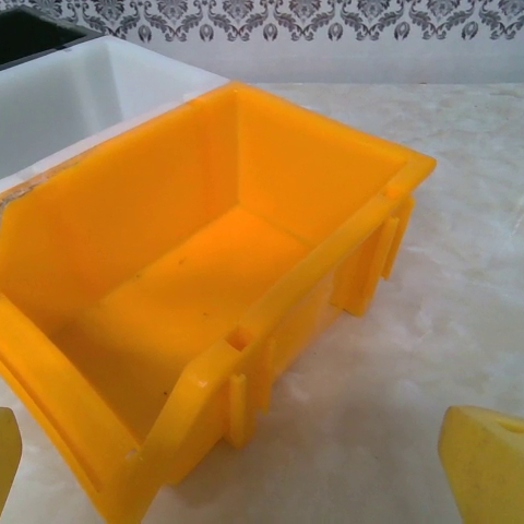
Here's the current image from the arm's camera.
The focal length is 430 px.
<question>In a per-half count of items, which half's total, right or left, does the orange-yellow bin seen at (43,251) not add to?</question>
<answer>right</answer>
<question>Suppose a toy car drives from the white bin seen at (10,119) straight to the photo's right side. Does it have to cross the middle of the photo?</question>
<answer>yes</answer>
